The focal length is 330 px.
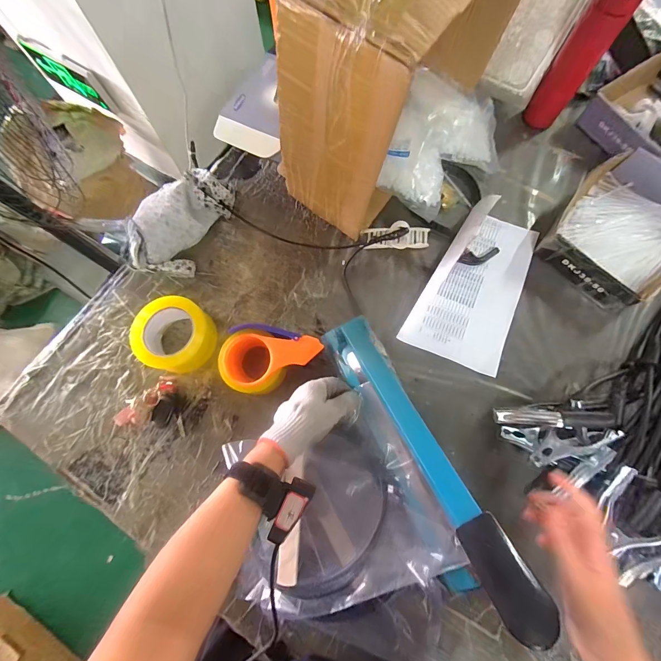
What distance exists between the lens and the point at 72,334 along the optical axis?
578 millimetres

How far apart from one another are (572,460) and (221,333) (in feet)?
1.94

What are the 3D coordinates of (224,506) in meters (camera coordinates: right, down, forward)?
(-0.107, 0.178, 0.335)

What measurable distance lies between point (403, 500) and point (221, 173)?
689mm

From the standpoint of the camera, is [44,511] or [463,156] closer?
[463,156]

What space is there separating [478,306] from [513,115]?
17.51 inches

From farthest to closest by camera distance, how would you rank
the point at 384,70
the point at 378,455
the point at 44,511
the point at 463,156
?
1. the point at 44,511
2. the point at 463,156
3. the point at 378,455
4. the point at 384,70

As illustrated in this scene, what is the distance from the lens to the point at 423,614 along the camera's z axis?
1.498 feet

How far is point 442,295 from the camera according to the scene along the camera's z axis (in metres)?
0.59

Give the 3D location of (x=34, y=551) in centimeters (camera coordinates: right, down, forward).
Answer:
(-101.9, 76.2, 114.4)

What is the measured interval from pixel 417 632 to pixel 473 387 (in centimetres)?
35.3

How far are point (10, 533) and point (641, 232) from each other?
1.93 m

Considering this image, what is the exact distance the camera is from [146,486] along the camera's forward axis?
51.6cm

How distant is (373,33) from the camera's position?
0.31 metres

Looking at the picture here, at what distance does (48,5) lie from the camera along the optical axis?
922 millimetres

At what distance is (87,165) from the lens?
116.0cm

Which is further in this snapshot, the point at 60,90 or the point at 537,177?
the point at 60,90

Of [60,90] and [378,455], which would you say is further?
[60,90]

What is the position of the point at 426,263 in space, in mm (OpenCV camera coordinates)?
(179, -126, 620)

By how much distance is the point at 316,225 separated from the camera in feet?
2.10

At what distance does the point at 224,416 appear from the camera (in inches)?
21.40

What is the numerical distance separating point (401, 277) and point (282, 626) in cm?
56.3

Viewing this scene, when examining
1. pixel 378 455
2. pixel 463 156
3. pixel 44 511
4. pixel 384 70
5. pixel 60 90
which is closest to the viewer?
pixel 384 70
